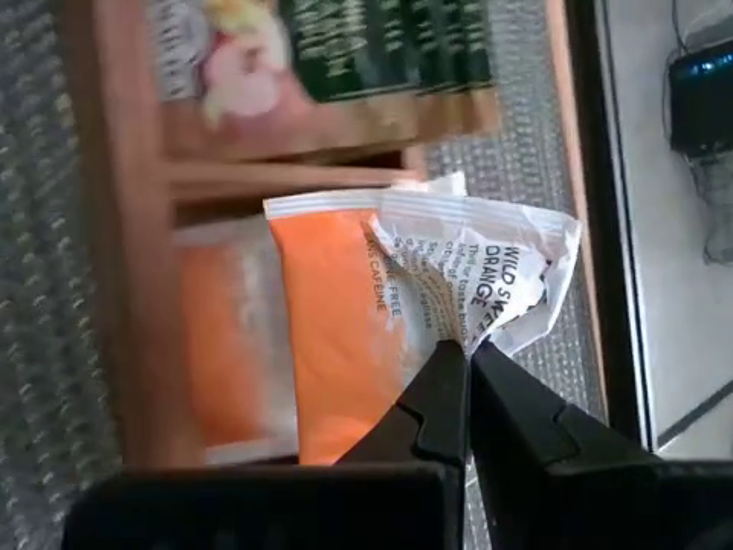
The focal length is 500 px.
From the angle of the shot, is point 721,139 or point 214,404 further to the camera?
point 721,139

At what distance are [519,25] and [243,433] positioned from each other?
235mm

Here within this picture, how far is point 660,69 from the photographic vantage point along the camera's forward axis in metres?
2.095

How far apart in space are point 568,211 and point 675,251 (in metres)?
2.163

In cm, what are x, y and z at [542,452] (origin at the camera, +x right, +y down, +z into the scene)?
(2.2, 2.2, 5.9)

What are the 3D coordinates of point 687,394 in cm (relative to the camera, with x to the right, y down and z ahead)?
(139.7, 52.3, 200.2)

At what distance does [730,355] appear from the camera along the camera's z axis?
2303 mm

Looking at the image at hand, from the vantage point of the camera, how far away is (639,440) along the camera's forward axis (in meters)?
0.275

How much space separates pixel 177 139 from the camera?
0.401 ft

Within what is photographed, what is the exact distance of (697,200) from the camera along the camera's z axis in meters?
2.207

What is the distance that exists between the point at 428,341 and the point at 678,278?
2361 millimetres

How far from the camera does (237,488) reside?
0.117 feet

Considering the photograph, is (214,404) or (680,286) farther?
(680,286)

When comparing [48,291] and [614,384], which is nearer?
[48,291]

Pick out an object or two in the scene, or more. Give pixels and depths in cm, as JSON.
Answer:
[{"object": "orange-and-white tea sachet", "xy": [446, 275], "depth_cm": 10.3}]

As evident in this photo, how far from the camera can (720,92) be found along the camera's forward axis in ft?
6.669

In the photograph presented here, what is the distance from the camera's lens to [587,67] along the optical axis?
272mm

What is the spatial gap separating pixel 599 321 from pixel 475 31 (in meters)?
0.209
